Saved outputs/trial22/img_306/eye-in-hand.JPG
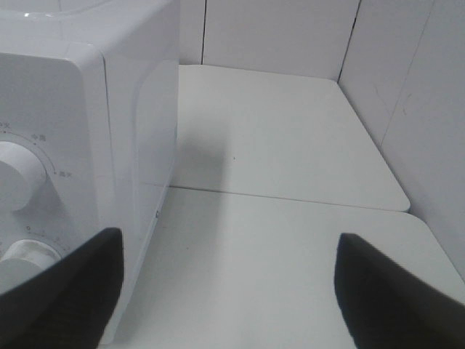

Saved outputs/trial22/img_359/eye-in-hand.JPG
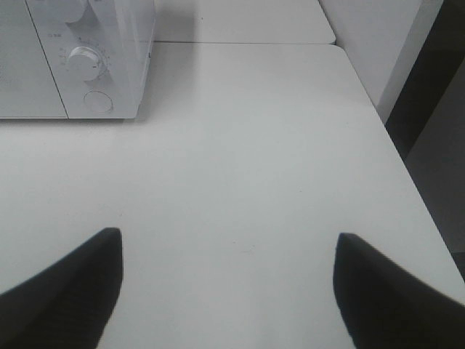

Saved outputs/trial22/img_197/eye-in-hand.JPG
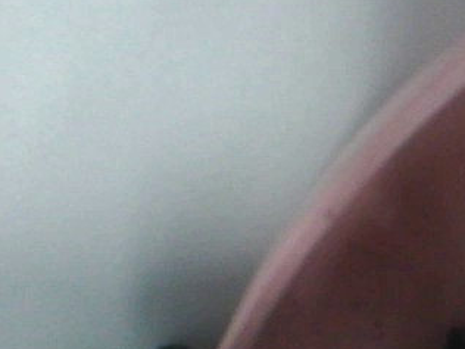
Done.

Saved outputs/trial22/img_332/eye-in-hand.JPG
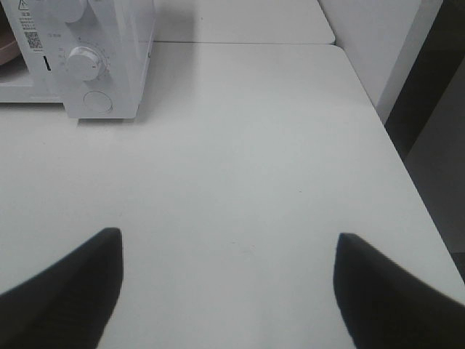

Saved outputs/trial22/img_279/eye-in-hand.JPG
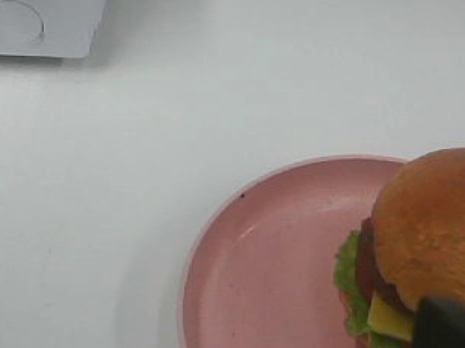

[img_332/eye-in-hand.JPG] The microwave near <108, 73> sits 44.9 centimetres from the camera.
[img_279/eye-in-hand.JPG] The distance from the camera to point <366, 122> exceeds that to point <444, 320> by 38.0 centimetres.
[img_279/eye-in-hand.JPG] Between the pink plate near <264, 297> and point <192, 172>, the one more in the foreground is the pink plate near <264, 297>.
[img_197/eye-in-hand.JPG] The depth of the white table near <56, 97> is 9.4 centimetres.
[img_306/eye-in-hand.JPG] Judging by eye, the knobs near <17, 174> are 19.6 centimetres from the camera.
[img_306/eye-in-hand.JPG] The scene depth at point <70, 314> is 7.7 centimetres.
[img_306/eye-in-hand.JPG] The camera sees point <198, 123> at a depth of 68.6 centimetres.
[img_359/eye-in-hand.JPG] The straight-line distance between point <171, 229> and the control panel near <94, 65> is 20.8 centimetres.
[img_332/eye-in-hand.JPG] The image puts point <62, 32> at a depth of 40.9 centimetres.
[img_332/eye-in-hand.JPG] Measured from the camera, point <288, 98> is 56.8 centimetres away.
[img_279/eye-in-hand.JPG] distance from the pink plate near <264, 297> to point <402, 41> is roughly 24.7 centimetres
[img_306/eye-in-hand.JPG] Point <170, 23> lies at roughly 37.7 centimetres from the camera.
